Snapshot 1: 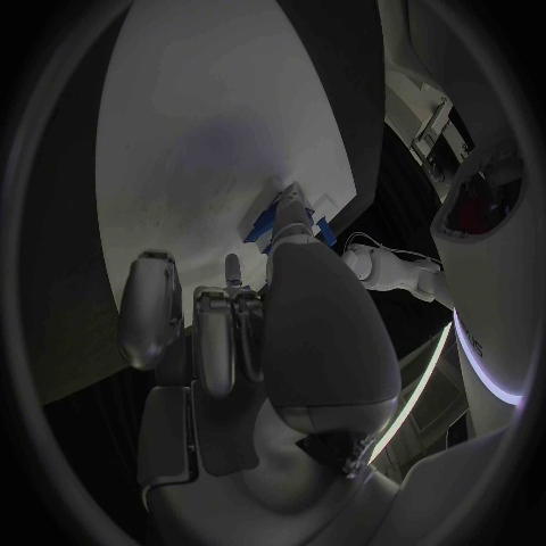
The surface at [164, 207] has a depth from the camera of 3.2 in.
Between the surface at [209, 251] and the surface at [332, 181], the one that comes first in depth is the surface at [209, 251].
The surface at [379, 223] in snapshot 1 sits 37.5 in from the camera.
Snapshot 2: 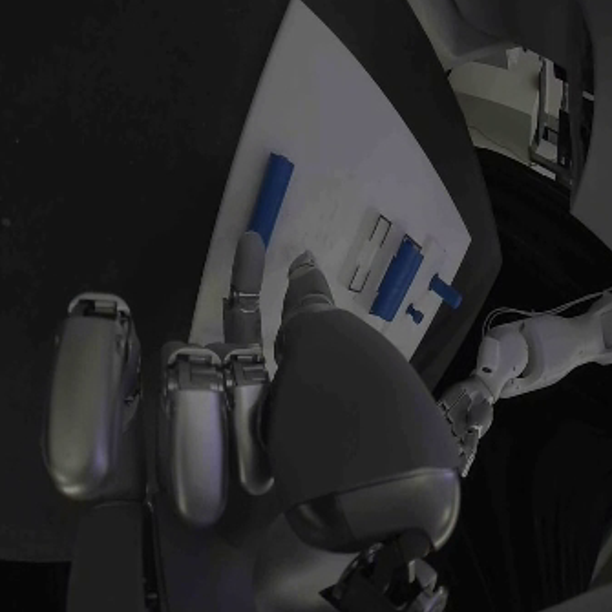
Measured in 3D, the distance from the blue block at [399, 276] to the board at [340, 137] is 4.4 in.
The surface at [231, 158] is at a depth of 4.9 in.
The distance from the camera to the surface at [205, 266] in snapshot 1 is 6.7 in.
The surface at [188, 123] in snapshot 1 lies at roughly 2.1 in from the camera.
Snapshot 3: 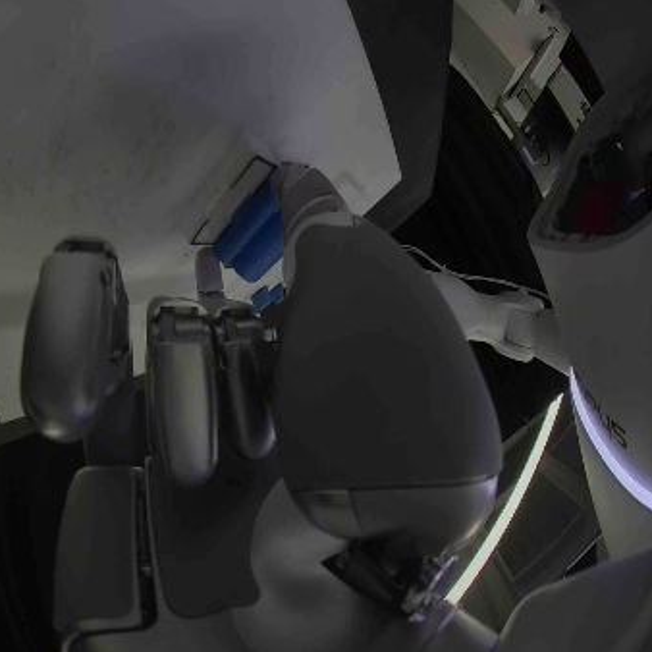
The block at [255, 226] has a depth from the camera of 5.4 in.
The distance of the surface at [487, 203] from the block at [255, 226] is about 51.3 in.
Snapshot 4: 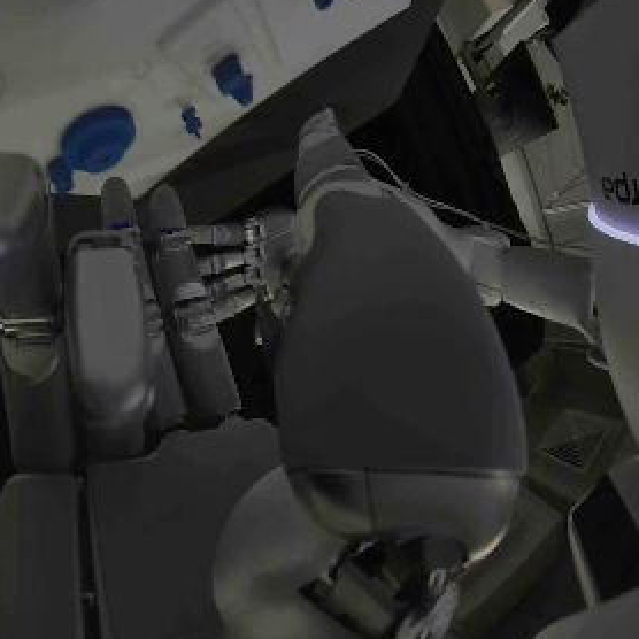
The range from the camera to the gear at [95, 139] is 6.2 in.
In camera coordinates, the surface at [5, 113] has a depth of 3.7 in.
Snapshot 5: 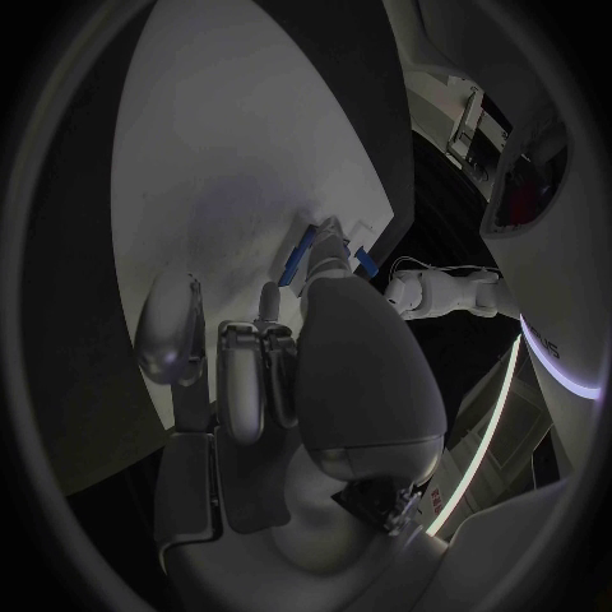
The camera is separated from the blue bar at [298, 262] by 6.0 in.
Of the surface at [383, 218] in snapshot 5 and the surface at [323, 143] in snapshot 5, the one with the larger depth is the surface at [383, 218] in snapshot 5.
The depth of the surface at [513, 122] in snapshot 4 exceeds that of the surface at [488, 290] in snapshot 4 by 25.4 in.
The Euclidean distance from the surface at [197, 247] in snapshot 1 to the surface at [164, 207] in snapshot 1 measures 2.2 in.
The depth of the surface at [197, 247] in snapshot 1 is 5.3 in.
